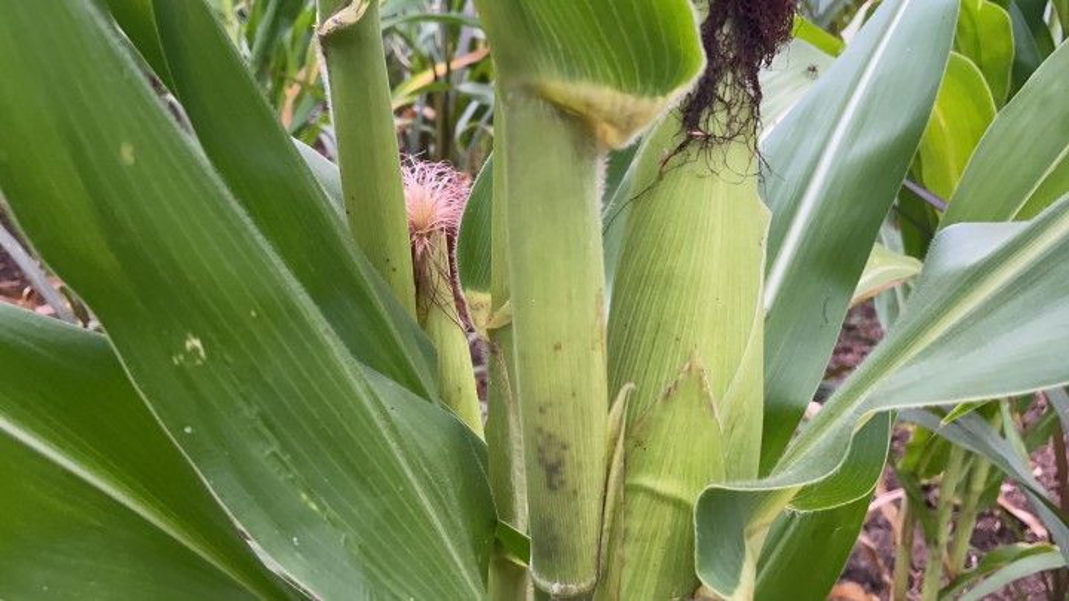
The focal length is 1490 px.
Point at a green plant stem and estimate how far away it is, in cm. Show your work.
Pixel: (557, 336)
Edge pixels: (539, 100), (570, 594)
Size in pixels = √((570 - 539)² + (594 - 100)²) = 495 px
Actual size ≈ 16.0 cm
Distance from the camera = focal length × actual size / size in pixels = 1490 × 16.0 / 495 = 48.2 cm
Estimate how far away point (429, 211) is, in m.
0.641
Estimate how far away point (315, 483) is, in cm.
49.8
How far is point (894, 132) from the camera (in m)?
0.661
